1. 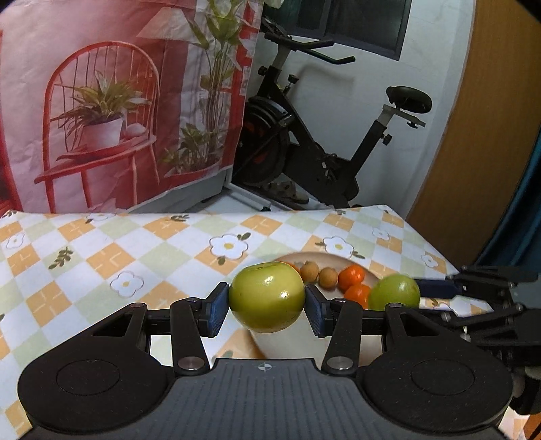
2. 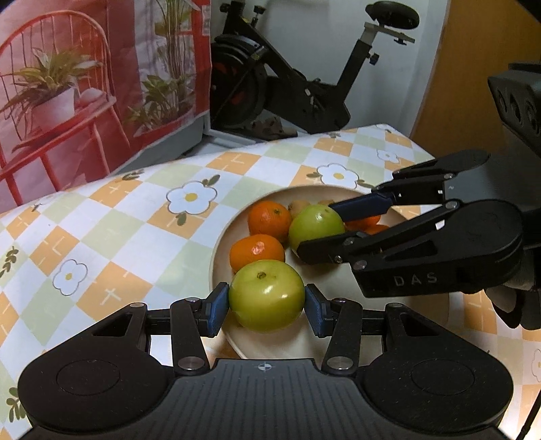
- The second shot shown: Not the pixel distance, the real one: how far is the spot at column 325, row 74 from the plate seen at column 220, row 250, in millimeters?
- 1239mm or so.
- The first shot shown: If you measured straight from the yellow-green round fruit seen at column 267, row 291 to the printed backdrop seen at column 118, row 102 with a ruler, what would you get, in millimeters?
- They're about 761mm apart.
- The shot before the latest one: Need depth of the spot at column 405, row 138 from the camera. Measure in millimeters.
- Roughly 1121mm.
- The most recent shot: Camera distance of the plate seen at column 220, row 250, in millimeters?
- The depth is 189mm.
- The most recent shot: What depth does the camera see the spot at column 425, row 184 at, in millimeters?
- 148mm or so.
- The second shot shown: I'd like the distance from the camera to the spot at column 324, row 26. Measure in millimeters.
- About 906mm from the camera.
